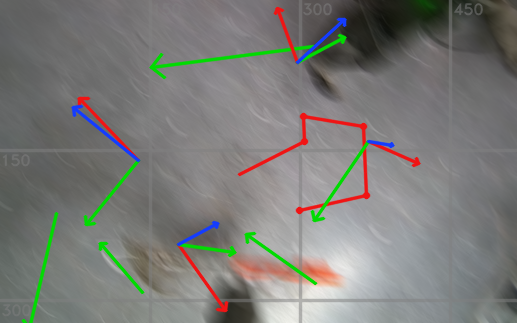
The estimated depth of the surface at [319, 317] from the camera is 294 mm.
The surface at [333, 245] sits 317 mm from the camera.
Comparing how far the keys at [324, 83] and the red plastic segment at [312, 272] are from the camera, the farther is the keys.
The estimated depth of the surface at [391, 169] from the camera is 363 mm.
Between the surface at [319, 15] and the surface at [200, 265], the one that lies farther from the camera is the surface at [319, 15].
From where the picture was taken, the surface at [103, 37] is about 299 mm away.
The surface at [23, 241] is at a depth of 232 mm.
